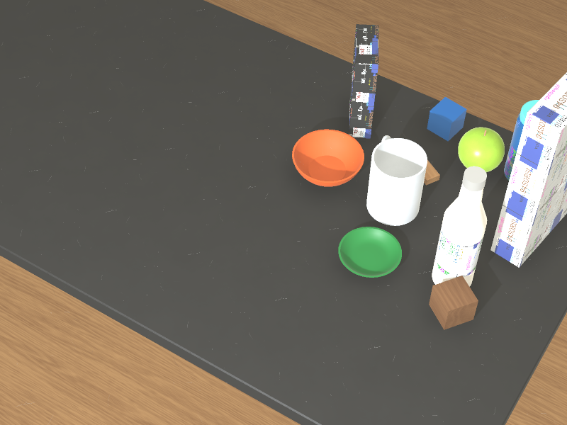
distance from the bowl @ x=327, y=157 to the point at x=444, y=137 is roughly 0.20 m
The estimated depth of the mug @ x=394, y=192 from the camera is 1.59 m.
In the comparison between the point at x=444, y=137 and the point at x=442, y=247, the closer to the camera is the point at x=442, y=247.
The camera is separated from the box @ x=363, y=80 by 1.67 m.
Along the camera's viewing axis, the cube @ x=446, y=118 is 1.74 m out.
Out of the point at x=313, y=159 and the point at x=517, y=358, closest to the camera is the point at x=517, y=358.
